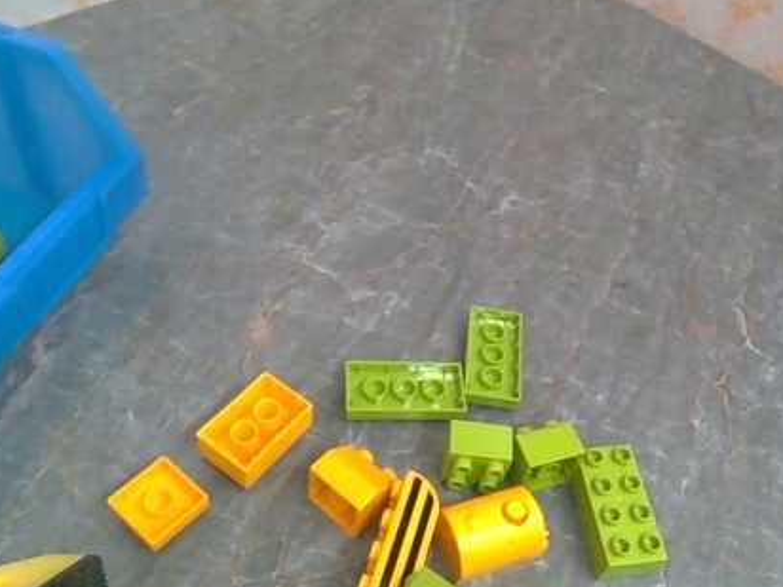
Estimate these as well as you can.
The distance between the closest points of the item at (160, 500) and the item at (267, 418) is 1cm.
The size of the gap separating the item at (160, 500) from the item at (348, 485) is 4cm.
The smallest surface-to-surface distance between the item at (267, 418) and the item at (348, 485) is 2cm.
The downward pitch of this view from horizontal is 49°.
